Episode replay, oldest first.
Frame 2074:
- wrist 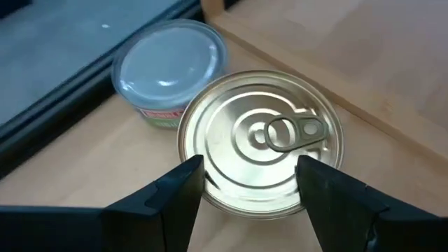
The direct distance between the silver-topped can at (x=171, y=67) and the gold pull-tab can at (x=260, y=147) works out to 9.0 centimeters.
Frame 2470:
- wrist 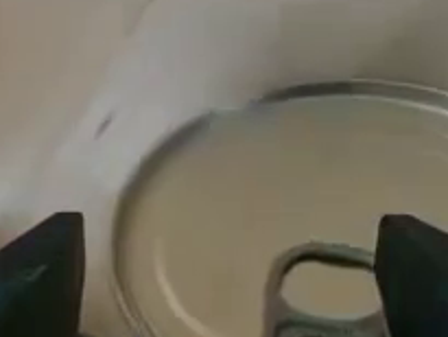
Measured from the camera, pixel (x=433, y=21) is 14.9 centimeters away.
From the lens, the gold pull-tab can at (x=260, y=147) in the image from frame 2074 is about 11.3 centimeters away.
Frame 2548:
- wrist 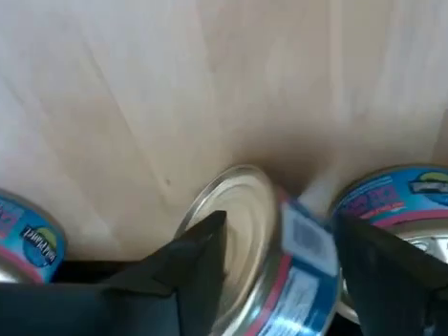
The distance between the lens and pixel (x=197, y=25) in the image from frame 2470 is 15.8 centimeters.
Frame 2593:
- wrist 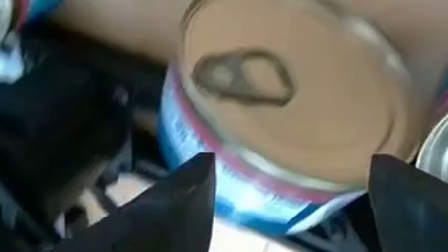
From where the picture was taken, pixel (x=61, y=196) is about 19.2 centimeters away.
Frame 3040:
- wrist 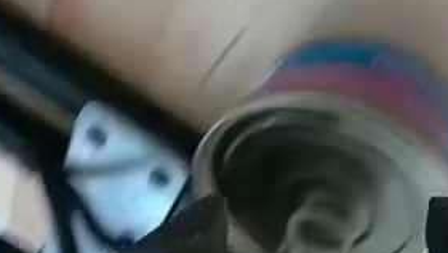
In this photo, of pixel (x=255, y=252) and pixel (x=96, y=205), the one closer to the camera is pixel (x=255, y=252).
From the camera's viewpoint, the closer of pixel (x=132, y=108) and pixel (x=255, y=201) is pixel (x=255, y=201).
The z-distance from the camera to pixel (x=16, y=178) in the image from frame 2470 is 19.3 centimeters.
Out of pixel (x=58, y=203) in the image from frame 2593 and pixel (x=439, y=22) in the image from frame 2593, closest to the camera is pixel (x=439, y=22) in the image from frame 2593.
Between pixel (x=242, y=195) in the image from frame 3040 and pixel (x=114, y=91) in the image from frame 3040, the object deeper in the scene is pixel (x=114, y=91) in the image from frame 3040.
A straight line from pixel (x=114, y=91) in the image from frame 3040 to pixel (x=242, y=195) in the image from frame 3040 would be 8.9 centimeters long.
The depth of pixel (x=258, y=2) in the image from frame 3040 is 17.1 centimeters.
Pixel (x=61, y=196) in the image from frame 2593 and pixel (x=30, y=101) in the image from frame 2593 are 4.2 centimeters apart.
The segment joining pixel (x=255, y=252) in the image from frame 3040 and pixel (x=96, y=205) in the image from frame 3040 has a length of 9.6 centimeters.
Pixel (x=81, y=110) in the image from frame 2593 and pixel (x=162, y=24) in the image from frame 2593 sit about 5.4 centimeters from each other.
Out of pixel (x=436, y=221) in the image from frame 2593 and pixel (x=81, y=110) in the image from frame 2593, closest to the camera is pixel (x=436, y=221) in the image from frame 2593.
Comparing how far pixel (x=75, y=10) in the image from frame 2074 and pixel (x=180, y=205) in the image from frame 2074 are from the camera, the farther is pixel (x=75, y=10) in the image from frame 2074.
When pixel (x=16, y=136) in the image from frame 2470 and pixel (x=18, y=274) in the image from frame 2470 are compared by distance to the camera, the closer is pixel (x=18, y=274) in the image from frame 2470.
